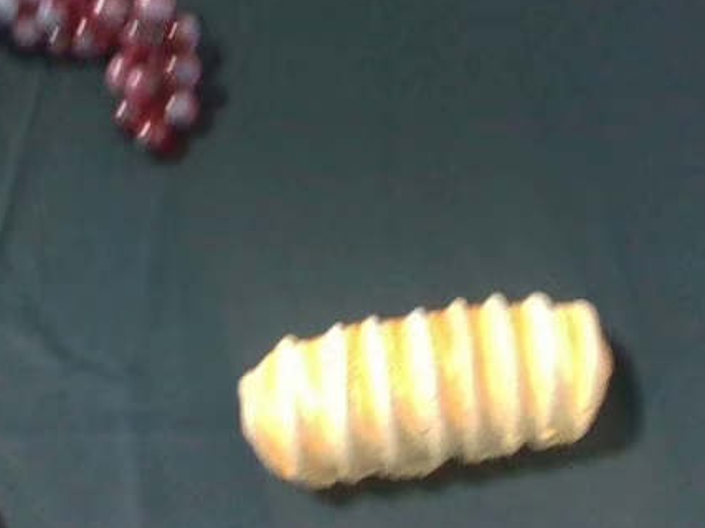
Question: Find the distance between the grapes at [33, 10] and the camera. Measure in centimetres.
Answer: About 54.3 cm from the camera.

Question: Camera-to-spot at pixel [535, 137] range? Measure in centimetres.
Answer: 50.8 cm or so.

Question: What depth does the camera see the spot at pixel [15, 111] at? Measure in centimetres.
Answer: I'd estimate 54.7 cm.

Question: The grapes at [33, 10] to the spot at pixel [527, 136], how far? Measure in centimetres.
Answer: Somewhere around 26.9 cm.

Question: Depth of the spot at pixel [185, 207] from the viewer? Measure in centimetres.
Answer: It's about 50.5 cm away.

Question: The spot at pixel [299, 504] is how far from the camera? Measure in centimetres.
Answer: Its depth is about 42.0 cm.

